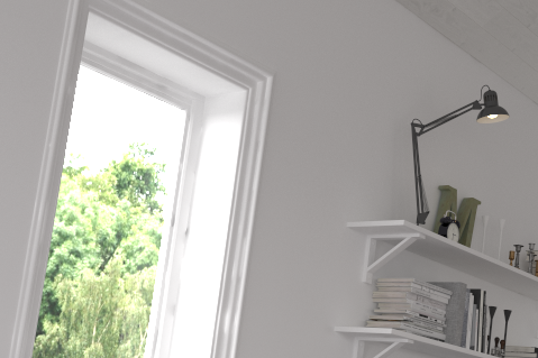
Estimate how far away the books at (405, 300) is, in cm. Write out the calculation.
Opposite edges: (372, 294), (447, 304)
True size ≈ 30.8 cm
Size in pixels = √((447 − 372)² + (304 − 294)²) = 76 px
Focal length ≈ 1000 px
Distance from the camera = focal length × true size ÷ size in pixels = 1000 × 30.8 ÷ 76 = 405.3 cm
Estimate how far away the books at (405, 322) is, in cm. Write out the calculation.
Opposite edges: (369, 317), (444, 324)
True size ≈ 30.7 cm
Size in pixels = √((444 − 369)² + (324 − 317)²) = 75 px
Distance from the camera = focal length × true size ÷ size in pixels = 1000 × 30.7 ÷ 75 = 409.3 cm
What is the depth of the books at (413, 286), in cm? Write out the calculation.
Opposite edges: (375, 282), (450, 290)
True size ≈ 30.5 cm
Size in pixels = √((450 − 375)² + (290 − 282)²) = 75 px
Distance from the camera = focal length × true size ÷ size in pixels = 1000 × 30.5 ÷ 75 = 406.7 cm
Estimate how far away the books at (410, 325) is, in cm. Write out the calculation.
Opposite edges: (368, 321), (443, 329)
True size ≈ 31.1 cm
Size in pixels = √((443 − 368)² + (329 − 321)²) = 75 px
Distance from the camera = focal length × true size ÷ size in pixels = 1000 × 31.1 ÷ 75 = 414.7 cm
